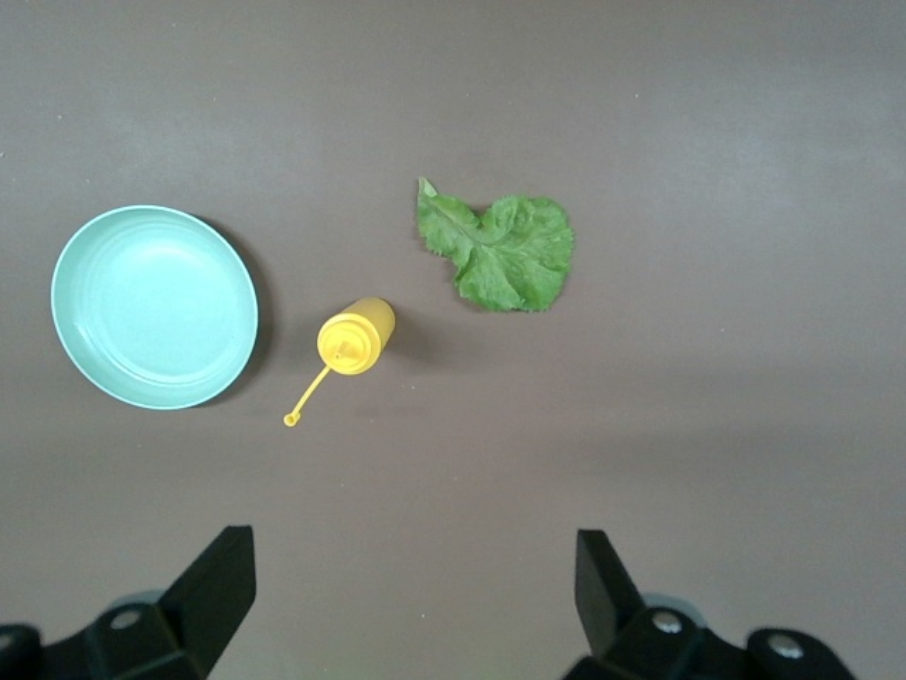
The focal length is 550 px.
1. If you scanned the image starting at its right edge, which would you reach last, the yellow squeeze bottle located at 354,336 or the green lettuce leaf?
the yellow squeeze bottle
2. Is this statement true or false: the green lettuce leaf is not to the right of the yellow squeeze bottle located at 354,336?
false
